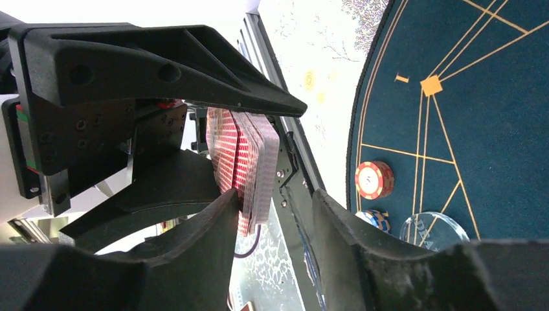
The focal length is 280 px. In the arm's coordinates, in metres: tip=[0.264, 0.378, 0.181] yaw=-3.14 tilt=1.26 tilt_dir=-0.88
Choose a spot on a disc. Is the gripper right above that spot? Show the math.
Disc: at (374, 177)
Where the gripper would land: (275, 193)
Gap right in the image ≈ -0.080 m, ignoring height (the point only appears right of the landing spot because of the viewpoint)
Gap up in the image ≈ -0.009 m, ignoring height (the point only appears above the landing spot because of the viewpoint)
Image right, in the arm's axes = (cos(yaw), sin(yaw)) = (cos(-3.14), sin(-3.14)) = (-1.000, -0.002)
Image up, in the arm's axes = (-sin(yaw), cos(yaw)) = (0.002, -1.000)
Move = gap right × image right + gap up × image up = -0.080 × (-1.000, -0.002) + (-0.009) × (0.002, -1.000) = (0.080, 0.009) m
Target = tip + move = (0.264, 0.378) + (0.080, 0.009) = (0.344, 0.387) m
Distance to move = √(0.080² + 0.009²) = 0.081 m
Lined up (within 0.02 m)? 0.081 ≥ 0.02, so no
